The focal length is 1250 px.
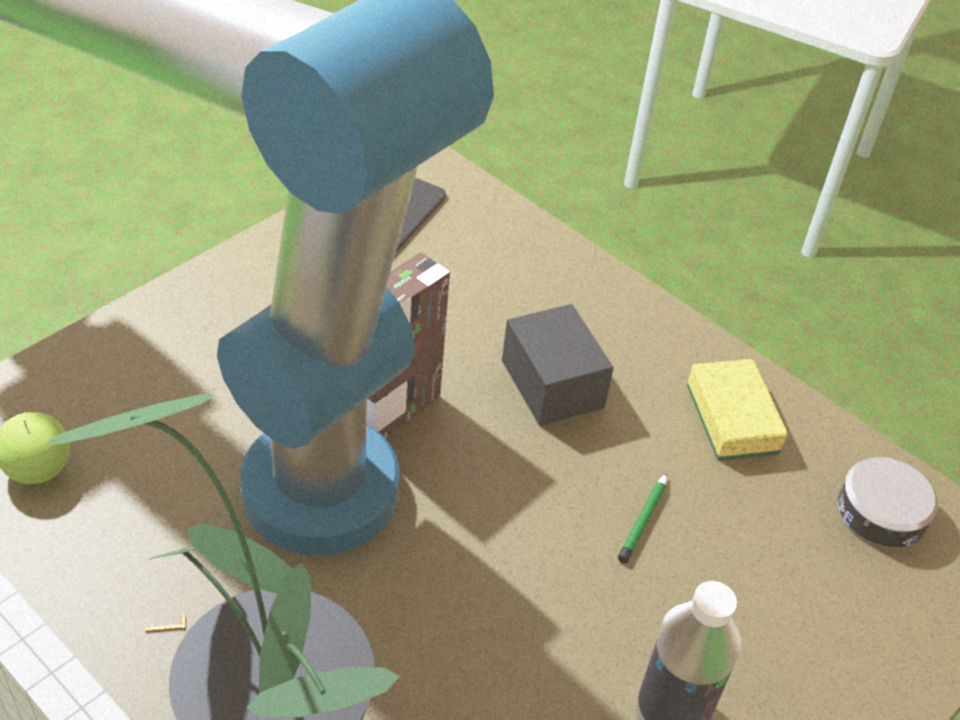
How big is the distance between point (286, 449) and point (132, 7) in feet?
1.239

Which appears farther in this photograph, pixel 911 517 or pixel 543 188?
pixel 543 188

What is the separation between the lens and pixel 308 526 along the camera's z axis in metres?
1.077

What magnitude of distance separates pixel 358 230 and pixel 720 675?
420 mm

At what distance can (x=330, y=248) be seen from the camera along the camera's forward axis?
84.6 centimetres

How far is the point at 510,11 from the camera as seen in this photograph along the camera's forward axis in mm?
2967

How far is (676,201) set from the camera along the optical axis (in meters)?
2.518

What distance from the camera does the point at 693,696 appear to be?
36.96 inches

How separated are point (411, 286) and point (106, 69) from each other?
183.6 centimetres

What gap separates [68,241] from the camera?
90.63 inches

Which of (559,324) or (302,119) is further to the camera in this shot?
(559,324)

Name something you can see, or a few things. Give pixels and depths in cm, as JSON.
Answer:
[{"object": "sponge", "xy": [736, 410], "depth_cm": 121.1}, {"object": "can", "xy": [887, 502], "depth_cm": 114.3}]

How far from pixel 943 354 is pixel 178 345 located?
152.8 centimetres

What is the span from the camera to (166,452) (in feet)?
3.820

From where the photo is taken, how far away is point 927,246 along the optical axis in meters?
2.480

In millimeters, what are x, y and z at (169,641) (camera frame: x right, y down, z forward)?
(-256, 232, 1030)

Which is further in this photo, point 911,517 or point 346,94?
point 911,517

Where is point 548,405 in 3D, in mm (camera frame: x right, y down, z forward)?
(66, 44, 1201)
